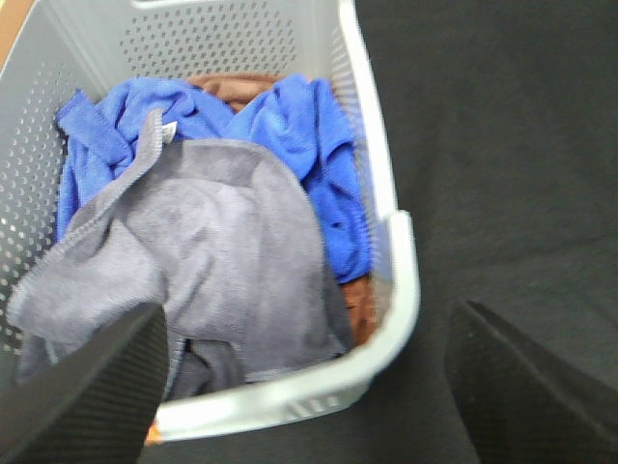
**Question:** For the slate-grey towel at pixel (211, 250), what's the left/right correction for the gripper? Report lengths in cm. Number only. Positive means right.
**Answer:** -6.4

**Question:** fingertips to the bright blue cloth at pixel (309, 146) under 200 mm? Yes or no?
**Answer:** no

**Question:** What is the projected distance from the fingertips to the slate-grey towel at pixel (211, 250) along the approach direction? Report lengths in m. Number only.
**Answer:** 0.203

